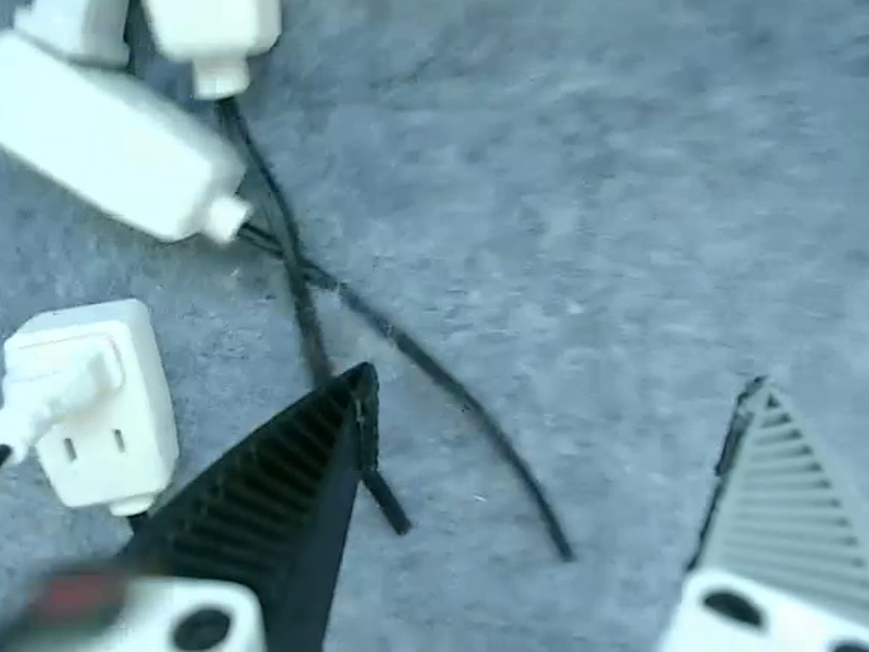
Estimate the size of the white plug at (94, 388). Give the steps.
Physical size ≈ 5.3 cm
Endpoints: (60, 498), (122, 302)
Size in the image = sqrt((122 - 60)^2 + (498 - 302)^2) = 206 px
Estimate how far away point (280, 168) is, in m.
0.16
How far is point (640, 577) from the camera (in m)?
0.19
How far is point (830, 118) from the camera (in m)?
0.14
